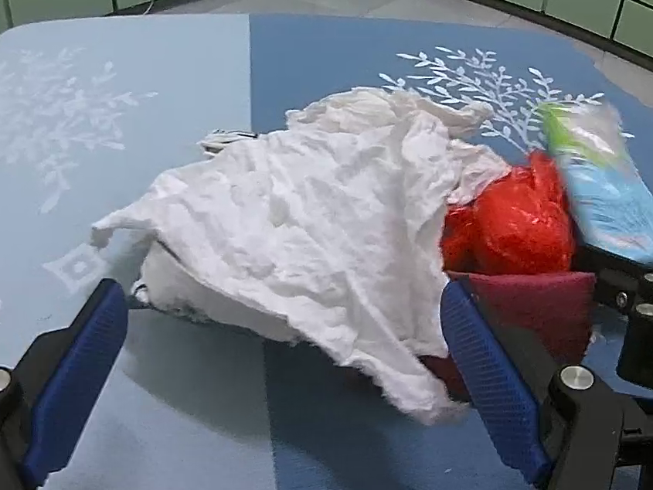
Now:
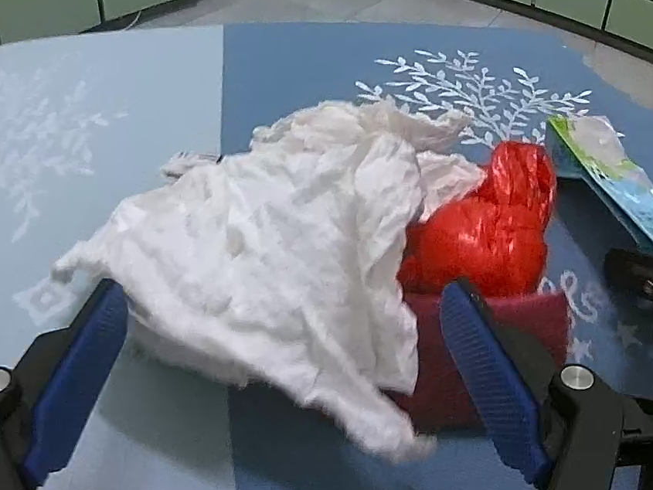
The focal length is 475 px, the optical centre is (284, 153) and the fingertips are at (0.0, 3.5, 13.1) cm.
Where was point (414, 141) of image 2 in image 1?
[445, 126]
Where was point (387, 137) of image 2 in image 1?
[426, 114]
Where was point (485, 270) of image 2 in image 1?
[520, 246]
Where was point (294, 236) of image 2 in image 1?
[338, 207]
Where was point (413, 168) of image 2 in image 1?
[450, 145]
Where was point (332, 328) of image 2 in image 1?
[373, 295]
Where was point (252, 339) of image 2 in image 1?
[294, 302]
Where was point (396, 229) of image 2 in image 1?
[442, 195]
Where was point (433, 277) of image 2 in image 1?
[466, 255]
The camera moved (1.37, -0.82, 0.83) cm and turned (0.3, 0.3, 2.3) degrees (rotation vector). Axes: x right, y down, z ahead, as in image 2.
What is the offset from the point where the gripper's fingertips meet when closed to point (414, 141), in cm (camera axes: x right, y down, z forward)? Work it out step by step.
In image 1: (445, 126)
Lens distortion: too large to triangulate
Depth ≈ 23.1 cm
Right of the camera ≈ 6.5 cm
Down from the camera ≈ -0.6 cm
From the fingertips = (right, down, depth) - fingertips = (6.5, -0.6, 23.1) - (0.0, 3.5, 13.1) = (6.5, -4.1, 10.0) cm
Would closing now pinch that exact spot? no
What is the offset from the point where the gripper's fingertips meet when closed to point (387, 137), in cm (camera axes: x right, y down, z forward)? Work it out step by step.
In image 1: (426, 114)
Lens distortion: too large to triangulate
Depth ≈ 15.5 cm
Right of the camera = (x - centre x) · depth / focal length = (387 - 284) · 15.5 / 475 = 3.4 cm
Down from the camera = (y - centre y) · depth / focal length = (137 - 153) · 15.5 / 475 = -0.5 cm
From the fingertips = (right, down, depth) - fingertips = (3.4, -0.5, 15.5) - (0.0, 3.5, 13.1) = (3.4, -4.0, 2.4) cm
Would closing now pinch that exact spot? no
